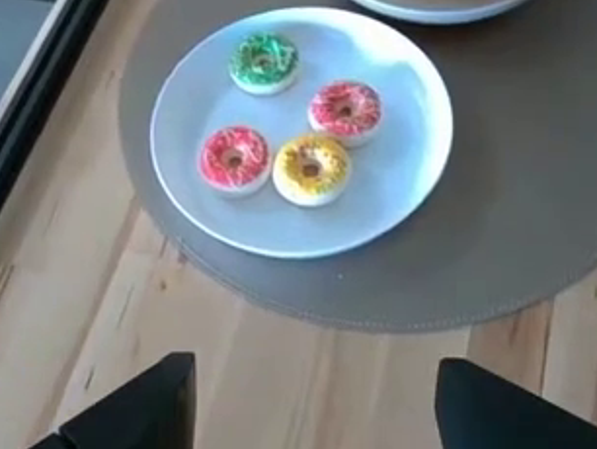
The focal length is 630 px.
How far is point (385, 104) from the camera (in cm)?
44.8
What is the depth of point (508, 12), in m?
0.476
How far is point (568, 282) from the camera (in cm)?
38.8
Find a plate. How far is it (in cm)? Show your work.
Location: (352, 47)
Edge pixels: (151, 133), (451, 133)
Size in the image = 451 − 151 = 300 px
Actual size ≈ 20.2 cm
Depth = focal length × actual size ÷ size in the image = 630 × 20.2 ÷ 300 = 42.4 cm
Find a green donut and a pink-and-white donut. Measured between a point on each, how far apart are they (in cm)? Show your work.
Green donut: pixel (264, 57), depth ≈ 45.5 cm
Pink-and-white donut: pixel (342, 114), depth ≈ 43.4 cm
Offset in the image plane ≈ 7.1 cm
Depth offset = 45.5 − 43.4 = 2.1 cm
Straight-line distance = √(offset in the image plane² + depth offset²) = √(7.1² + 2.1²) = 7.4 cm
